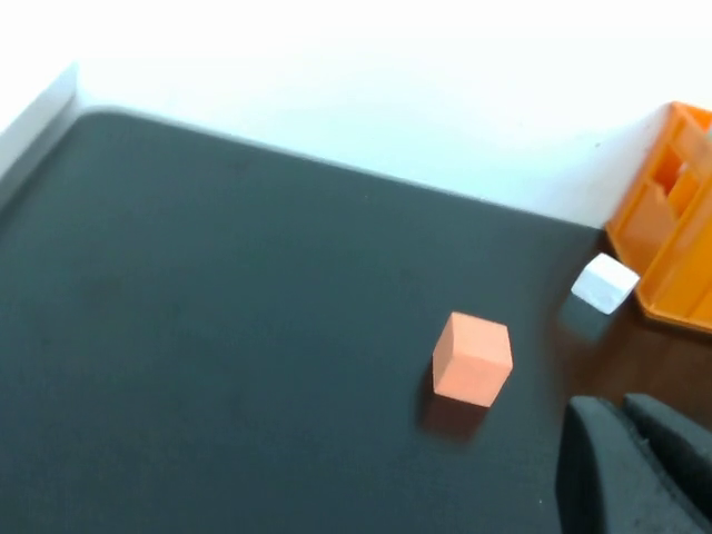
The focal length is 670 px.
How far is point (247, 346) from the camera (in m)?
0.399
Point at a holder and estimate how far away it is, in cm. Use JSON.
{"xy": [679, 221], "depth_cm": 52.2}
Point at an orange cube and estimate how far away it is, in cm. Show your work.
Position in the image: (472, 358)
Edge pixels: (461, 400), (484, 319)
Span in the image = sqrt((484 - 461)**2 + (400 - 319)**2) = 84 px
True span ~ 5.2 cm
Depth = focal length * true span / span in the image = 670 * 5.2 / 84 = 41.5 cm
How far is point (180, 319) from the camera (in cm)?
40.3
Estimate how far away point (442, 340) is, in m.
0.424
